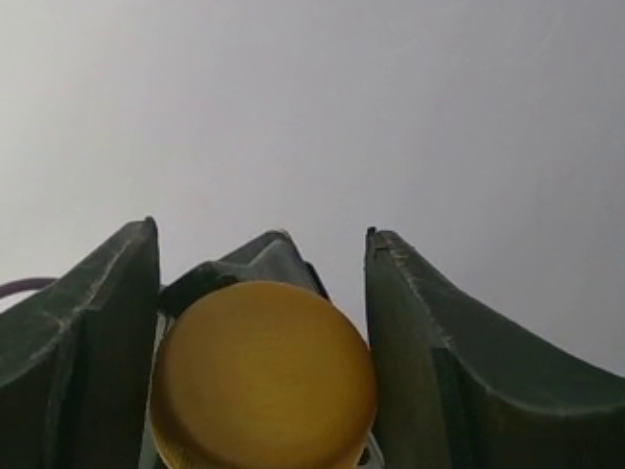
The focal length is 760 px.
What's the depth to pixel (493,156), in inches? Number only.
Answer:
28.7
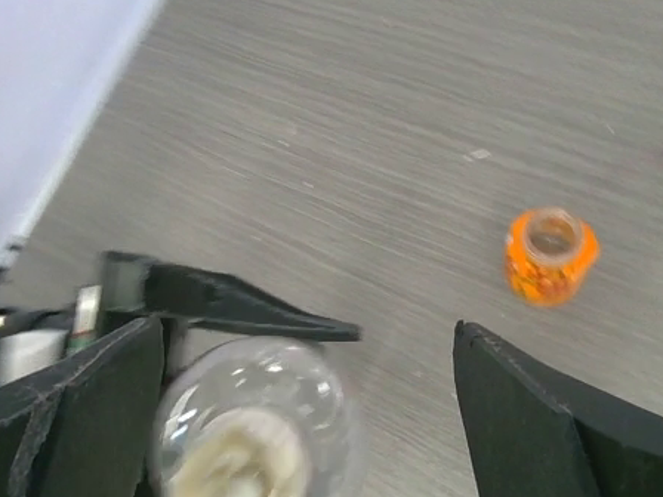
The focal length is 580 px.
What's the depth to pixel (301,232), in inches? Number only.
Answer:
22.1
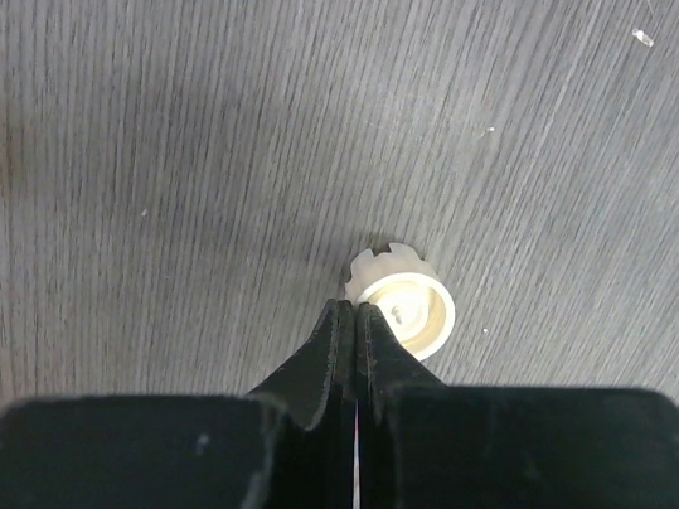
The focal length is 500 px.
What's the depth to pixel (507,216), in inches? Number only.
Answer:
6.6
